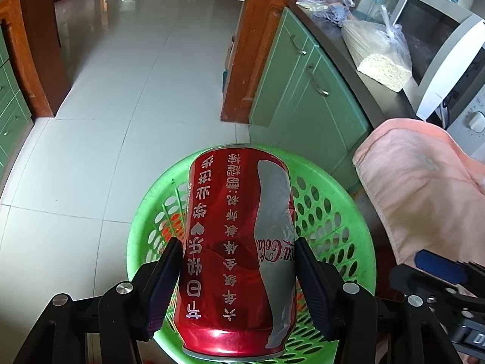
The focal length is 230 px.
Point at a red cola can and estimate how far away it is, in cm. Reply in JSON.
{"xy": [234, 309], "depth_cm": 8.4}
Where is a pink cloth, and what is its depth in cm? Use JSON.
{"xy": [438, 200], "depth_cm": 21.7}
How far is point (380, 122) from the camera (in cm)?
30.7
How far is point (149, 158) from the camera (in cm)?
105.2
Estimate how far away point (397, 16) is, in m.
0.375
